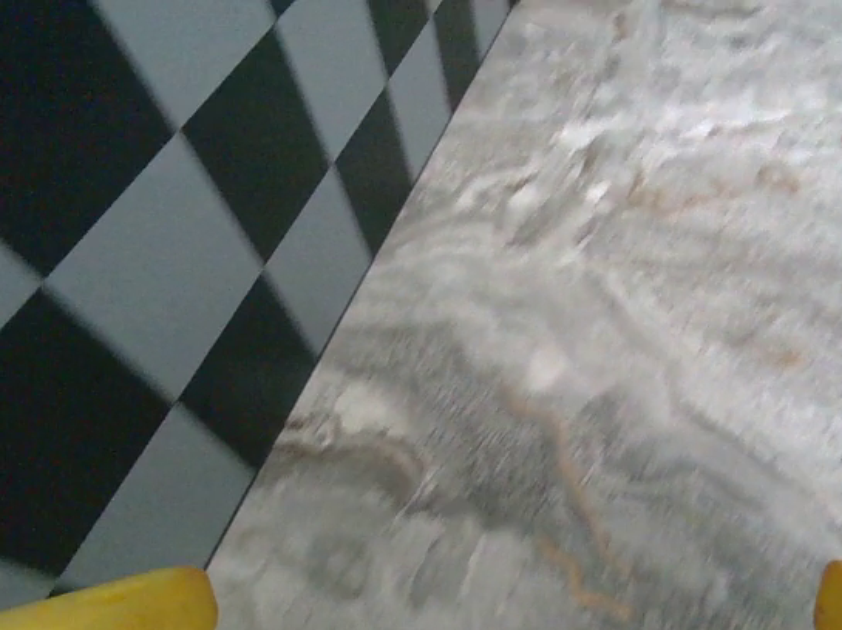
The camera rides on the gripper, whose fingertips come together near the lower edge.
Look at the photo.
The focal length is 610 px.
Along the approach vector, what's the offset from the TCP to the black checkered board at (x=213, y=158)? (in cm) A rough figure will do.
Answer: Around 7cm
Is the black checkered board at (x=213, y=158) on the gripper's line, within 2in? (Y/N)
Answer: N
